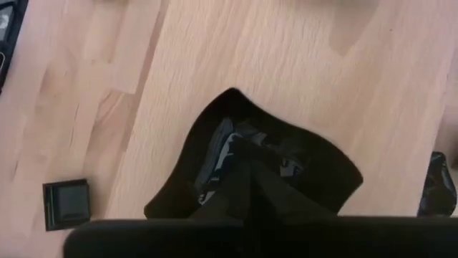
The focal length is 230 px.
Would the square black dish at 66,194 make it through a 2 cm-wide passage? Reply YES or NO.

NO

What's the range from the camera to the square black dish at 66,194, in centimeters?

30.4

